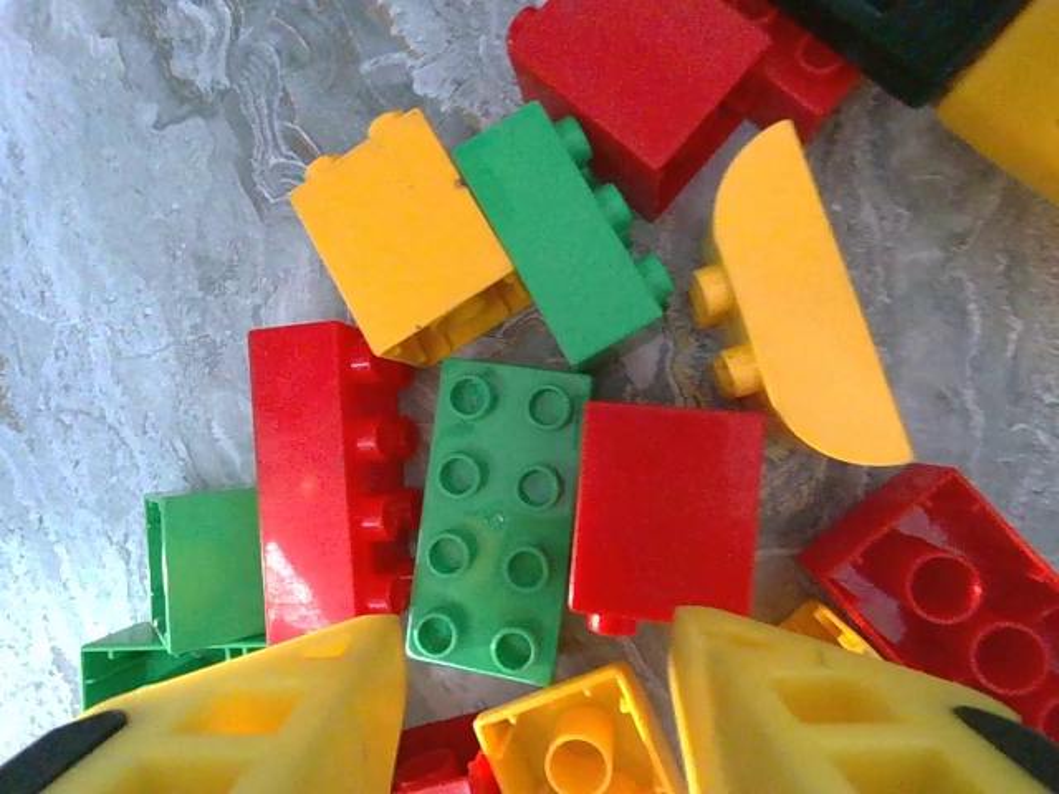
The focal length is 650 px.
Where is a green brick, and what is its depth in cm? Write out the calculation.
Position in the image: (502, 478)
Endpoints: (479, 670), (517, 368)
Span in the image = sqrt((517 - 479)^2 + (670 - 368)^2) = 304 px
True span ≈ 6.1 cm
Depth = focal length * true span / span in the image = 650 * 6.1 / 304 = 13.0 cm
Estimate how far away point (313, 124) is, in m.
0.162
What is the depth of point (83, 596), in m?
0.166
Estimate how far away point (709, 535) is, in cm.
11.3
